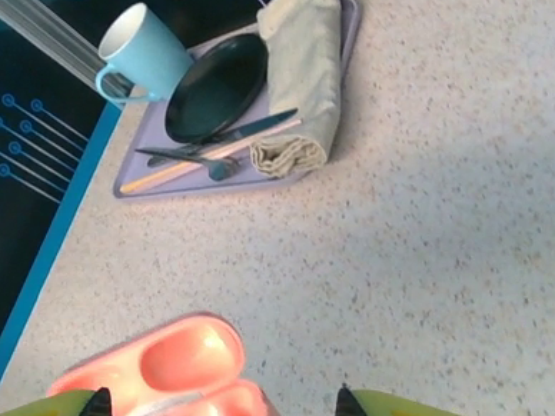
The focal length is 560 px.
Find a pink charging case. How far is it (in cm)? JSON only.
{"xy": [178, 389], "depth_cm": 15.4}
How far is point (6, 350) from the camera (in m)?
0.722
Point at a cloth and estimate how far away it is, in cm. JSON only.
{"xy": [302, 22], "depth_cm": 55.6}
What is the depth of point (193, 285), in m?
0.524
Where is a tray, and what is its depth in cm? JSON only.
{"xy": [193, 183], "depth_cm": 59.5}
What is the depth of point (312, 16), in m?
0.545
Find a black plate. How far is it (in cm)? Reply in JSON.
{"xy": [222, 83], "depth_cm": 63.3}
